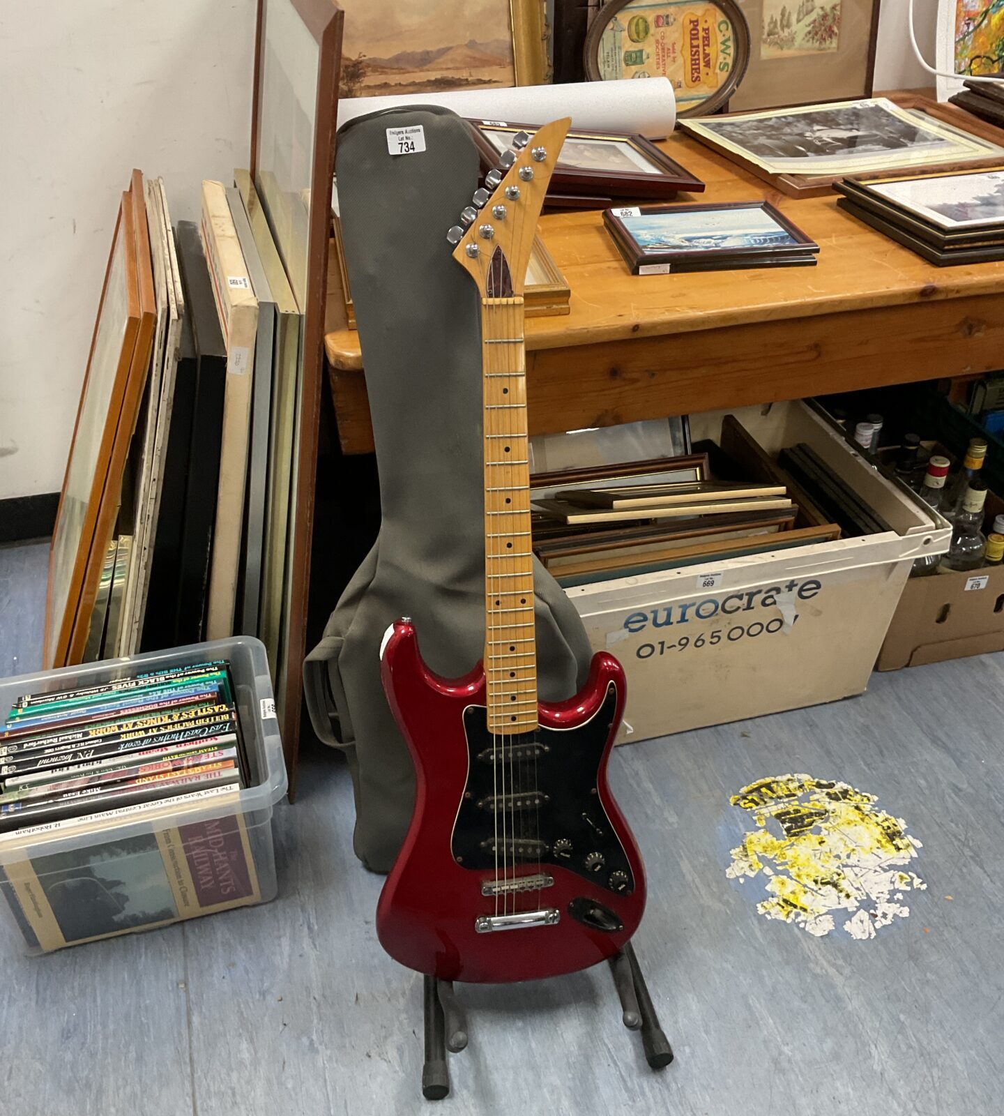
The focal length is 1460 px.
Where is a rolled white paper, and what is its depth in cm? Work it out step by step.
Pixel: (549, 104)
Opposite edges: (338, 104), (673, 107)
Apparent span = √((673 - 338)² + (107 - 104)²) = 335 px
Actual span ≈ 49.9 cm
Distance from the camera = focal length × actual span / apparent span = 1460 × 49.9 / 335 = 217.5 cm
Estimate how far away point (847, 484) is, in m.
2.269
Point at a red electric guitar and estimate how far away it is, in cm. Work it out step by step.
Pixel: (491, 729)
Opposite edges: (511, 976), (518, 139)
Apparent span = √((518 - 511)² + (976 - 139)²) = 837 px
Actual span ≈ 98.6 cm
Distance from the camera = focal length × actual span / apparent span = 1460 × 98.6 / 837 = 172.0 cm
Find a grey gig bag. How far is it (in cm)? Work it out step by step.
Pixel: (416, 463)
Opposite edges: (388, 870), (416, 111)
Apparent span = √((416 - 388)² + (870 - 111)²) = 760 px
Actual span ≈ 91.9 cm
Distance from the camera = focal length × actual span / apparent span = 1460 × 91.9 / 760 = 176.5 cm
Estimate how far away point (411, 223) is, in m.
1.665
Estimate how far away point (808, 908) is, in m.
1.965
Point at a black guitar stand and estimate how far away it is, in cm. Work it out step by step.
Pixel: (455, 1022)
Opposite edges: (427, 1038), (654, 1004)
Apparent span = √((654 - 427)² + (1038 - 1004)²) = 230 px
Actual span ≈ 28.5 cm
Distance from the camera = focal length × actual span / apparent span = 1460 × 28.5 / 230 = 180.9 cm
